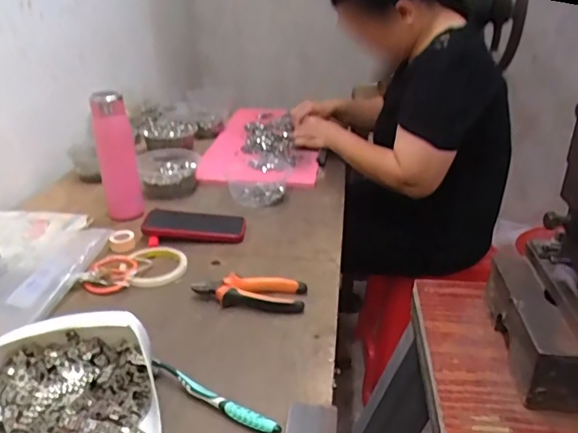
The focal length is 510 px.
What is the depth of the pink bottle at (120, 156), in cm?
88.0
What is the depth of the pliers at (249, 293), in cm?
68.6
